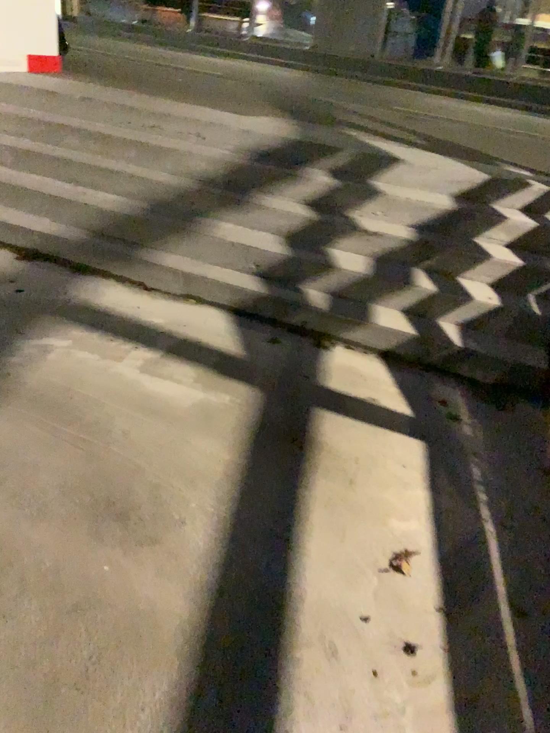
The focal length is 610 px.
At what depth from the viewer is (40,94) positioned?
4801 mm

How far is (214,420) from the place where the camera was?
8.34 ft

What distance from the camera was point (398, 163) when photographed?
4.04m

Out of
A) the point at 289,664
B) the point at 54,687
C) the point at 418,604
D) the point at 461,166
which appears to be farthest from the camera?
the point at 461,166

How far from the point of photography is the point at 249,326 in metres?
3.40

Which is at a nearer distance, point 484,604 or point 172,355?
point 484,604

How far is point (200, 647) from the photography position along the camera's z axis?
5.20 feet

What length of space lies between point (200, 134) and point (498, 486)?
331cm

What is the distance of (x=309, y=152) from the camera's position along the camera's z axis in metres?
4.16

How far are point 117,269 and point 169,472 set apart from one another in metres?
1.90

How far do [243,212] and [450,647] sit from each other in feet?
9.52

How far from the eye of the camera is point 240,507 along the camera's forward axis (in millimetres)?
2102

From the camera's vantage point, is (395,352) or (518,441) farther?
(395,352)

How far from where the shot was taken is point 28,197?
412 centimetres

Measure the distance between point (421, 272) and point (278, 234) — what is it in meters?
0.91

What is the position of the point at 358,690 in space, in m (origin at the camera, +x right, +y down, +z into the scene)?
(0.21, 0.84, 1.54)

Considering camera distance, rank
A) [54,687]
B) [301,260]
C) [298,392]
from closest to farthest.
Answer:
1. [54,687]
2. [298,392]
3. [301,260]

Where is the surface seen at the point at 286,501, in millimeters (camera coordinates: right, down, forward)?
(45, 509, 2164)

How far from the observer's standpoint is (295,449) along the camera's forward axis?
244 cm

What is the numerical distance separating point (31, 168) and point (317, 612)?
12.3ft

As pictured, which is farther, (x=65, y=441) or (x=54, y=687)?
(x=65, y=441)

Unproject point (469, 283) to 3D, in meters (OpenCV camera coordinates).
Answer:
(1.11, -0.43, 3.44)

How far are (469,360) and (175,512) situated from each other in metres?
1.85
